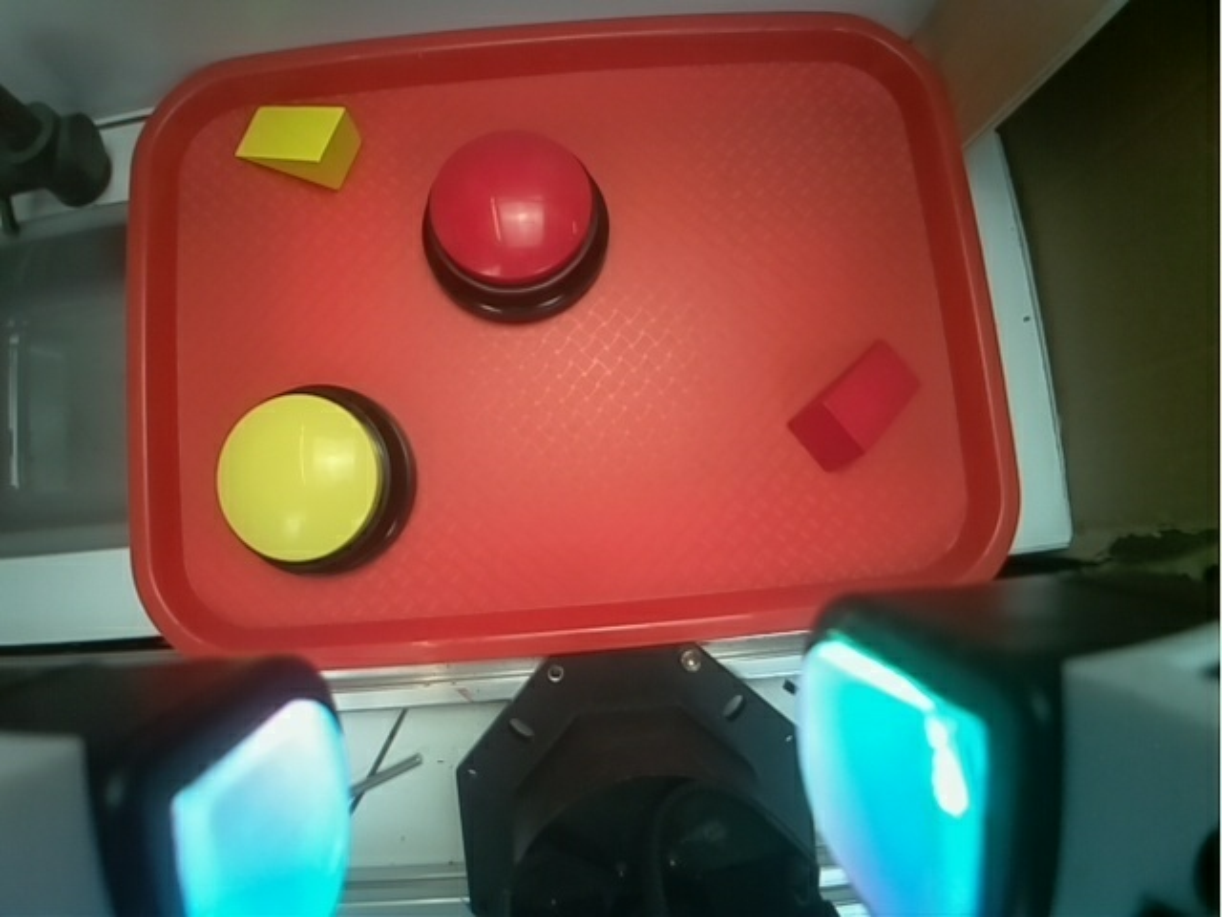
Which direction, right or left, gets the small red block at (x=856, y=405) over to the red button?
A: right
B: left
B
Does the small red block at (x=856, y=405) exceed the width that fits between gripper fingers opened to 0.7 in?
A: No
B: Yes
B
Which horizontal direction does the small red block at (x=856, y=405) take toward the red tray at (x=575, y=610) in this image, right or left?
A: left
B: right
A
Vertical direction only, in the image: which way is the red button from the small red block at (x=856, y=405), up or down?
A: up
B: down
A
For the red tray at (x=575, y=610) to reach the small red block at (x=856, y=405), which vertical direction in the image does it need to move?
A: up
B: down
A
